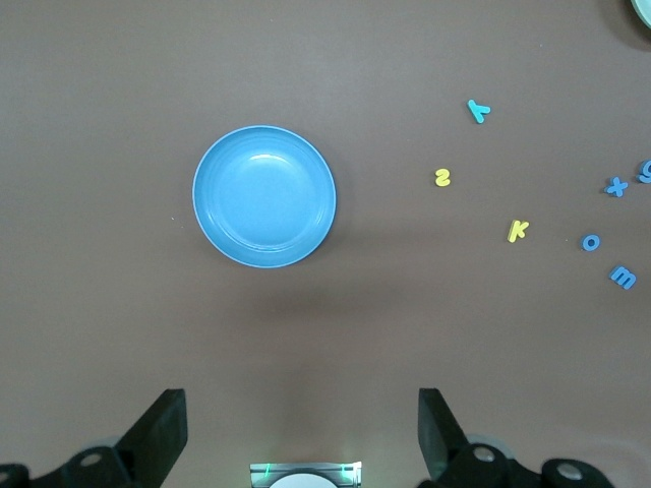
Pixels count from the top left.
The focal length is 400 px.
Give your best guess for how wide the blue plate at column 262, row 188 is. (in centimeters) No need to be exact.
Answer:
20 centimeters
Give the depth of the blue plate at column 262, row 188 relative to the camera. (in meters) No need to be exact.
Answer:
0.56 meters
